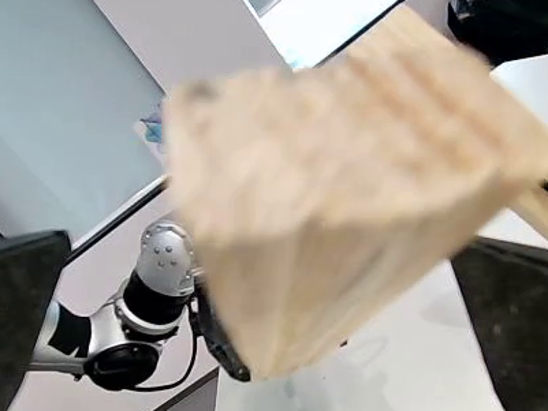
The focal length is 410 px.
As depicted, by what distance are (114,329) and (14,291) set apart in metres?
0.360

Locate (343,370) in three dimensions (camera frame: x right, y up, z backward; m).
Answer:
(0.062, -0.149, -0.370)

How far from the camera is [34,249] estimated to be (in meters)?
0.080

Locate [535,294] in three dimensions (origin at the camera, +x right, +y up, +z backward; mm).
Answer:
(43, -15, -72)

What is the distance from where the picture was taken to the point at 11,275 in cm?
7.2

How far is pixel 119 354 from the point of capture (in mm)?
393

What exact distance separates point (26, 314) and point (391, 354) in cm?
33.3

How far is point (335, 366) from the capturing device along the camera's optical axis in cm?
38.1

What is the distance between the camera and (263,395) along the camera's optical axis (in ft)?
1.314

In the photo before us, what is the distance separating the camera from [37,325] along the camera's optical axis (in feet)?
0.263

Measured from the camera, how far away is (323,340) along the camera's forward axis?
0.144 meters

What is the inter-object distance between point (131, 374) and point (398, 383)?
0.833ft

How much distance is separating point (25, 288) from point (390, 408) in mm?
300

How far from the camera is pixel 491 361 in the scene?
84mm

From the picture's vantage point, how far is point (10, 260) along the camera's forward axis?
0.072m

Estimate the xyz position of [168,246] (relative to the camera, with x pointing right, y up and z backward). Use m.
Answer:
(-0.094, -0.037, -0.361)

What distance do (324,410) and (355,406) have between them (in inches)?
1.17
